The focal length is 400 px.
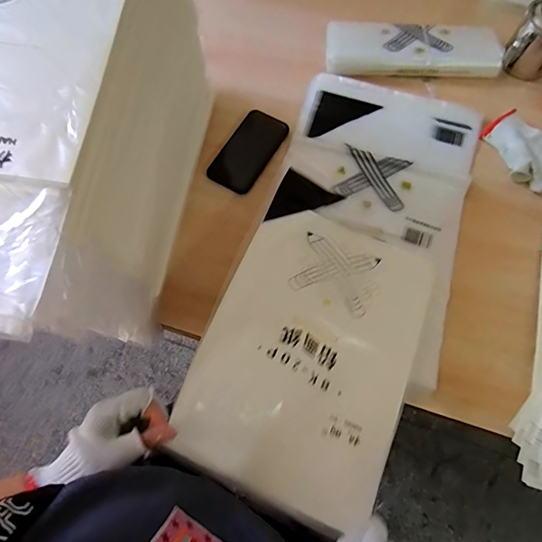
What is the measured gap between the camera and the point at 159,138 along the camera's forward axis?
18.72 inches

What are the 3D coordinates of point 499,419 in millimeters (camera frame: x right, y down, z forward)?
(300, 195, 520)

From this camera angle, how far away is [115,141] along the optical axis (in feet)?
1.175

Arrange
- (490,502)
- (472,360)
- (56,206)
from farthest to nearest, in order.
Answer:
(490,502) > (472,360) > (56,206)

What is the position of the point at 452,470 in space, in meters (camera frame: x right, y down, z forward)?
(0.559, 0.613, 1.218)

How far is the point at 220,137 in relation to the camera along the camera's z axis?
0.659 metres

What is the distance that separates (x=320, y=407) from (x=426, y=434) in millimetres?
978

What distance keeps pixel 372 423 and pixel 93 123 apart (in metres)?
0.415

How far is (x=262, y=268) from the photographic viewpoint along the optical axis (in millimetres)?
530

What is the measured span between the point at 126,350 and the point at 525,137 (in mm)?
1242

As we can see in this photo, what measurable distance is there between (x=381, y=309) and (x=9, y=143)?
1.410ft

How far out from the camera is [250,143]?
647 mm

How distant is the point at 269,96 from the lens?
0.701 m

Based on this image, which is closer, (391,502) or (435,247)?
(435,247)

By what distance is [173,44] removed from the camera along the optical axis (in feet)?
1.538

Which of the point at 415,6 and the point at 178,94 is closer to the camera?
the point at 178,94

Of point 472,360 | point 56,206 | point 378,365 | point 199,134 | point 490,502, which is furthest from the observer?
point 490,502

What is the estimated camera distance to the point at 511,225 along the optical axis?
0.620 m

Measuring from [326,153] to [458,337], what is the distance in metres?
0.345

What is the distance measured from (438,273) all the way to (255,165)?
0.325 meters

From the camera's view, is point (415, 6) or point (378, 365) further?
point (415, 6)

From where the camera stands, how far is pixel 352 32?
676 millimetres

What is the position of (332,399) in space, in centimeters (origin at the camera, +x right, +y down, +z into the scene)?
(7.1, 15.1, 46.3)
